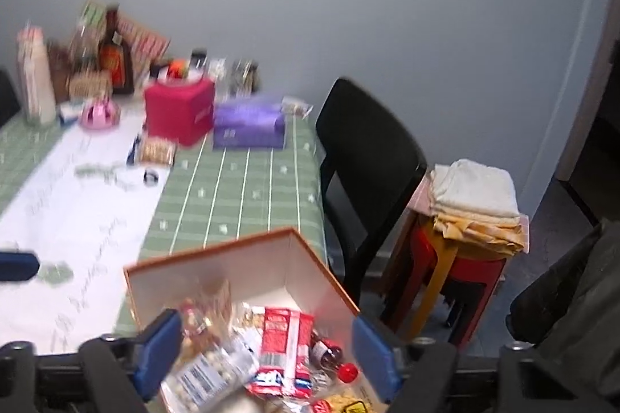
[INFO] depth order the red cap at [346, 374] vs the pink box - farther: The pink box
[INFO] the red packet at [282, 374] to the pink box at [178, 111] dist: 59.8 cm
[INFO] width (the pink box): 14.3 cm
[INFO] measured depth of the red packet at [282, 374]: 43.2 cm
